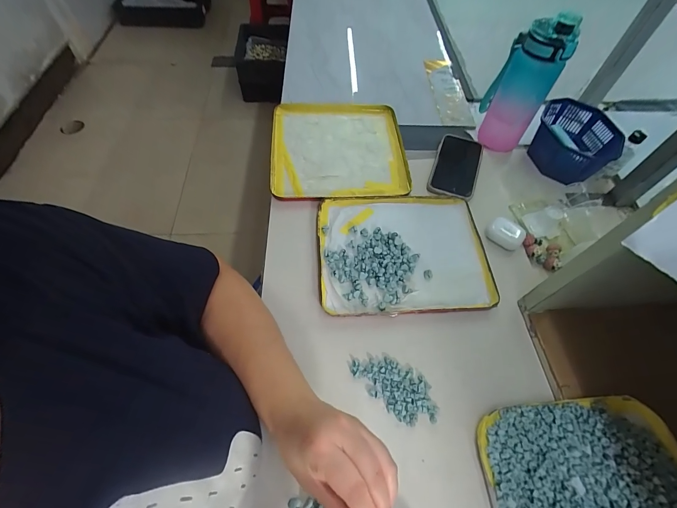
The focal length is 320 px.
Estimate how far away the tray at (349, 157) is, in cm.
59.4
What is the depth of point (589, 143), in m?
0.56
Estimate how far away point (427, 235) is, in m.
0.47
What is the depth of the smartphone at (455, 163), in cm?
58.5
